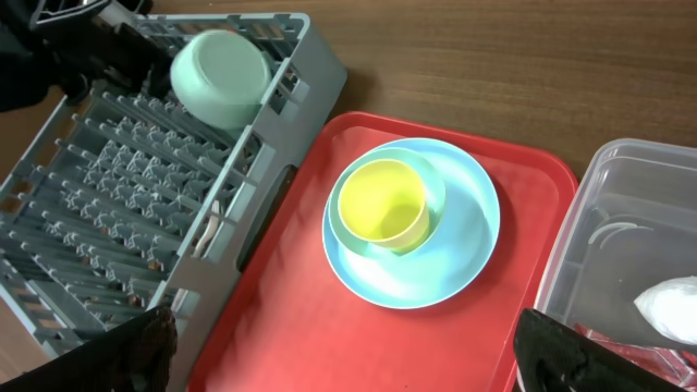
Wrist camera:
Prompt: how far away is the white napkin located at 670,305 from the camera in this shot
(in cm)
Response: About 24.3 cm from the camera.

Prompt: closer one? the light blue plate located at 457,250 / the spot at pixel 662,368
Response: I'd say the spot at pixel 662,368.

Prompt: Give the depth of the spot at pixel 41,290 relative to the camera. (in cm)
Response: The depth is 46.4 cm.

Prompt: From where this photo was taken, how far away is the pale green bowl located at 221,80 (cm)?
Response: Around 40.1 cm.

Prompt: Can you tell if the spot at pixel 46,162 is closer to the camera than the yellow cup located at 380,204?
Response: no

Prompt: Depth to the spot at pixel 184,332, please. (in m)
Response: 0.390 m or so.

